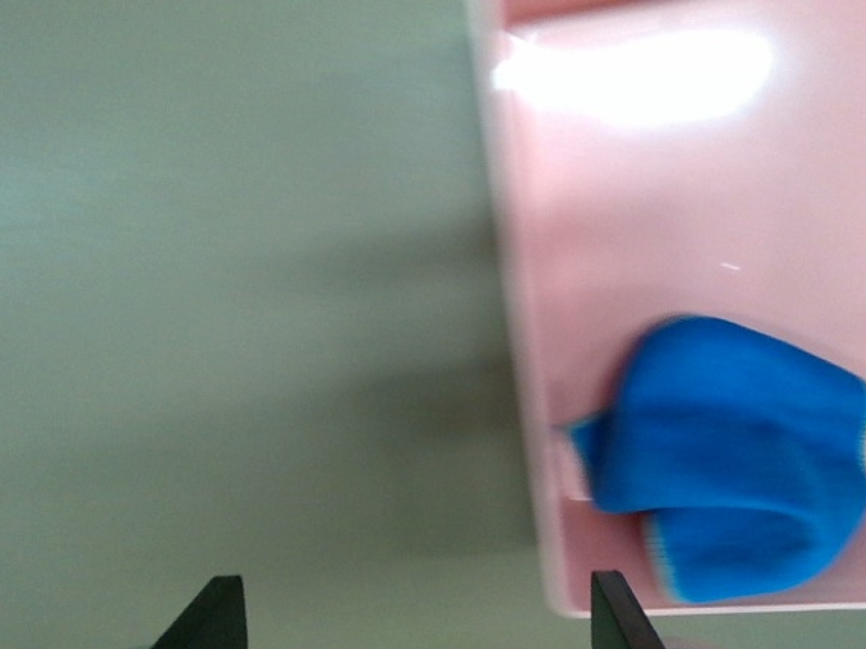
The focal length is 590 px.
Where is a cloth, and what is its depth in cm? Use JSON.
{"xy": [730, 473], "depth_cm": 30.6}
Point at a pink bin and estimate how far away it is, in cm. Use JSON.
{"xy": [698, 228], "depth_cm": 33.8}
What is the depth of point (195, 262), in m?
0.384
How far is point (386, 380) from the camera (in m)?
0.397
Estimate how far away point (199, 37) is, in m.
0.336
